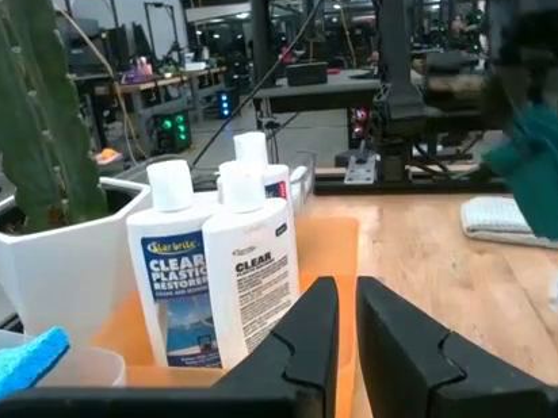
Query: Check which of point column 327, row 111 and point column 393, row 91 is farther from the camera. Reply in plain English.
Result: Checking point column 327, row 111 against point column 393, row 91, the farther from the camera turns out to be point column 327, row 111.
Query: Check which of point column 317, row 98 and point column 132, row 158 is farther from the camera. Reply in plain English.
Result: Checking point column 317, row 98 against point column 132, row 158, the farther from the camera turns out to be point column 132, row 158.
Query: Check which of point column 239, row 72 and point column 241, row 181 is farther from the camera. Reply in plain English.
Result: Checking point column 239, row 72 against point column 241, row 181, the farther from the camera turns out to be point column 239, row 72.
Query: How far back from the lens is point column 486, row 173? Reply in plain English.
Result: Looking through the camera, point column 486, row 173 is about 69.0 cm away.
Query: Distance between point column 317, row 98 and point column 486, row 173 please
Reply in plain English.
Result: Measured in 3D, the distance from point column 317, row 98 to point column 486, row 173 is 55.6 cm.
